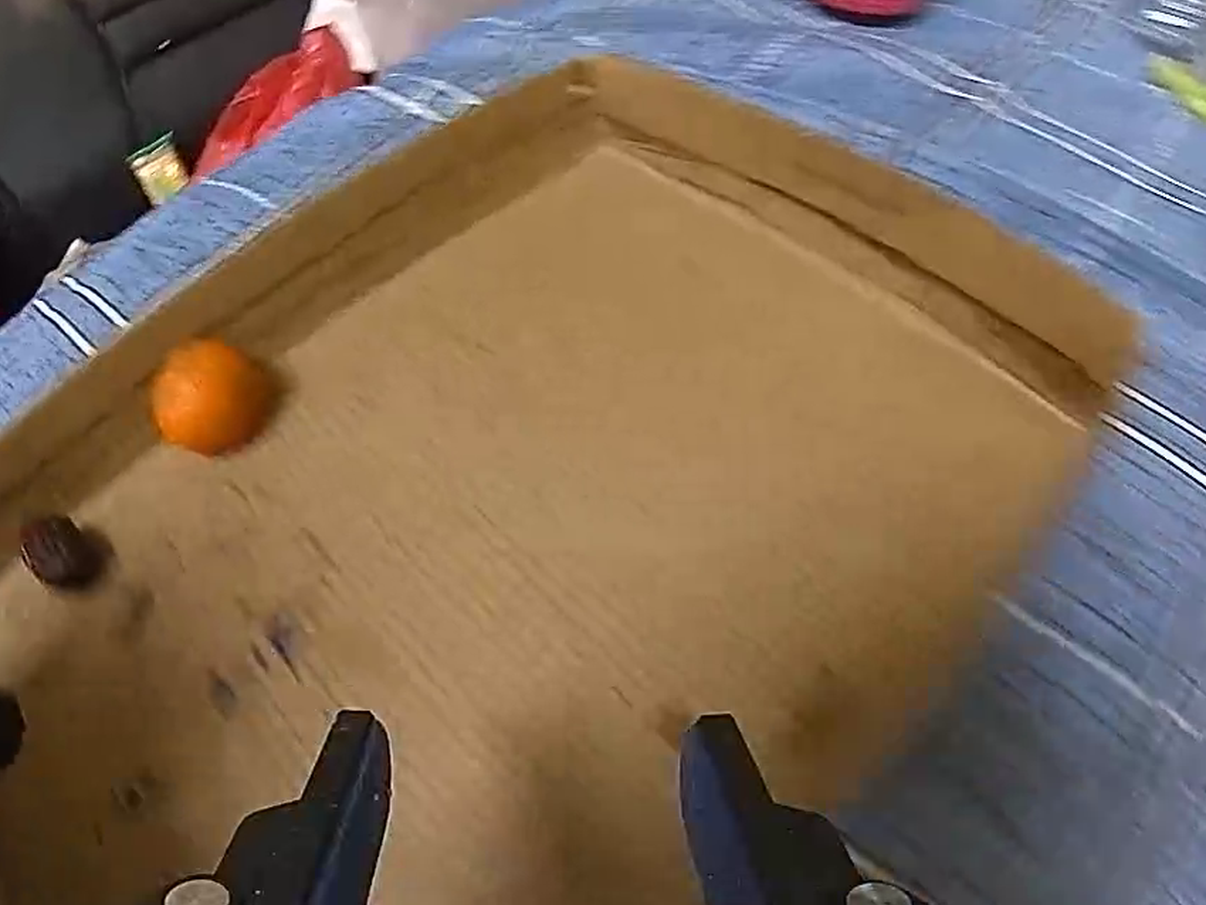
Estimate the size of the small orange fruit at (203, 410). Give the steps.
Actual size ≈ 3.1 cm
Edge pixels: (185, 447), (235, 348)
Apparent size = √((235 − 185)² + (447 − 348)²) = 111 px
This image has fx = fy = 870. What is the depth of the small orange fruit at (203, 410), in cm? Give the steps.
Depth = focal length × actual size ÷ apparent size = 870 × 3.1 ÷ 111 = 24.3 cm
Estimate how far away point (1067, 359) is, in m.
0.192
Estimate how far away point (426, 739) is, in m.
0.182
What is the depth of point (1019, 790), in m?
0.156
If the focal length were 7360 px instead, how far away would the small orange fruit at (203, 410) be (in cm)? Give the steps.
Depth = focal length × actual size ÷ apparent size = 7360 × 3.1 ÷ 111 = 205.5 cm
